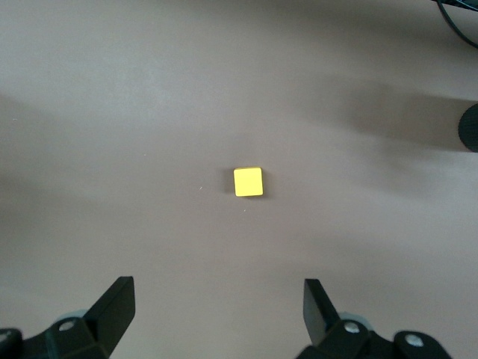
<question>How far are the gripper fingertips from the block?
A. 73.9 centimeters B. 18.3 centimeters C. 36.8 centimeters D. 9.1 centimeters</question>
<answer>C</answer>
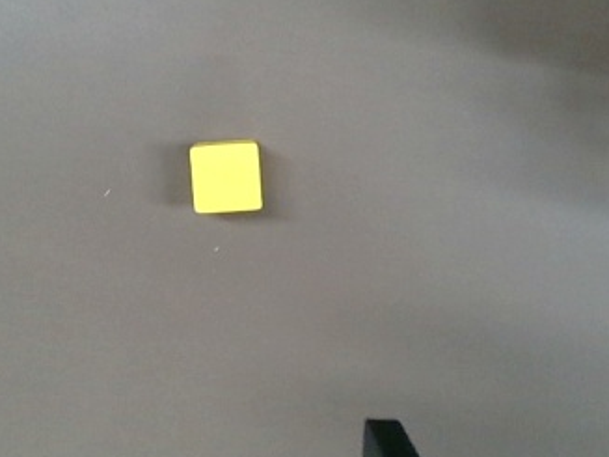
<question>How far are the gripper fingertips from the block?
A. 17.1 centimeters B. 78.9 centimeters C. 36.8 centimeters</question>
<answer>C</answer>
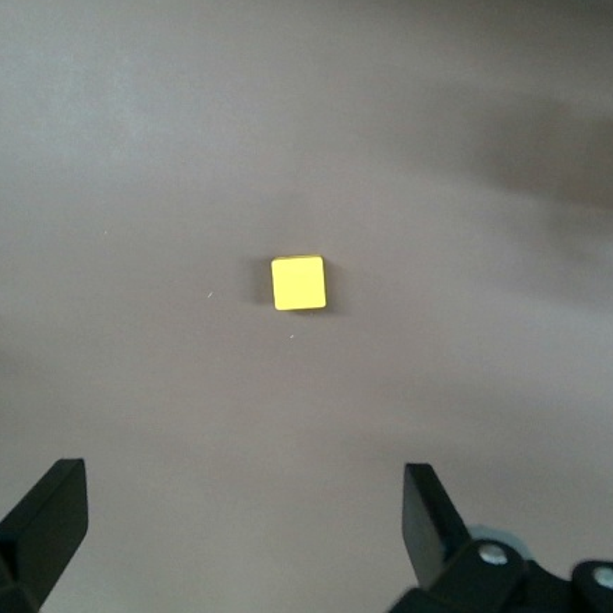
<question>How far are the gripper fingertips from the block?
A. 217.2 centimeters B. 66.6 centimeters C. 36.9 centimeters D. 120.3 centimeters</question>
<answer>C</answer>
